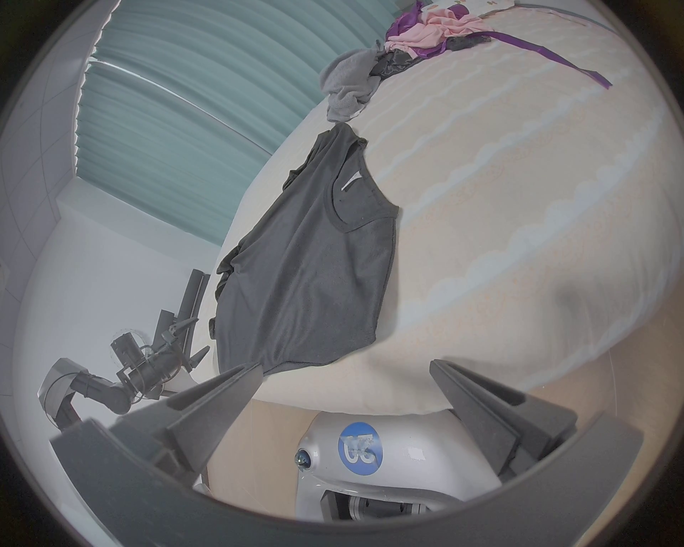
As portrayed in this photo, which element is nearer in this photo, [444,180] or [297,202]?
[444,180]

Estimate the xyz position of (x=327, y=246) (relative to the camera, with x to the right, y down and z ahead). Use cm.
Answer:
(-1.6, -3.0, 20.3)

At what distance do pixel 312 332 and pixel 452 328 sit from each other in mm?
115

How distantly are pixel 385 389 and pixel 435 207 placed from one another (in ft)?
0.455

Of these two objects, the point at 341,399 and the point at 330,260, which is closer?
the point at 341,399

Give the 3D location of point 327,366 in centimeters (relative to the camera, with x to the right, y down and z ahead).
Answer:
(-1.2, 8.0, 14.9)

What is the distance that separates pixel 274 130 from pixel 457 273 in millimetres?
1818

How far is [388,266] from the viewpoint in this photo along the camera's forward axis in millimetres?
135

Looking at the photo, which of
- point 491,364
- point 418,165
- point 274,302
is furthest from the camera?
point 274,302

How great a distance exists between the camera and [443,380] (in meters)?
0.075

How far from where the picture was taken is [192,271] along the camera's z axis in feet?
6.635

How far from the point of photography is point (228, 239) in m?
0.903

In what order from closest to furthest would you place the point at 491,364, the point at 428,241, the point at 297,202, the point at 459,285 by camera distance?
the point at 491,364, the point at 459,285, the point at 428,241, the point at 297,202

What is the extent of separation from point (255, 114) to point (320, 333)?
1.805 metres

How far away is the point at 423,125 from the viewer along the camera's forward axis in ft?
0.551

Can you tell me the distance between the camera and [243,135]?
1257mm

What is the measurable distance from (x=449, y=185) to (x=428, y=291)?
0.286 feet

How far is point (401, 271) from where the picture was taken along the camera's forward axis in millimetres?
131

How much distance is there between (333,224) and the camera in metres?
0.211

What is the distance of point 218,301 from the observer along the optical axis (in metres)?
0.455

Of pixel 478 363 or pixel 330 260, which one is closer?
pixel 478 363

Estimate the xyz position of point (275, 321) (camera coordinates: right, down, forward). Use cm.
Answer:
(-8.1, 5.7, 21.5)

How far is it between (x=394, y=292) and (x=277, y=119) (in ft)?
5.817
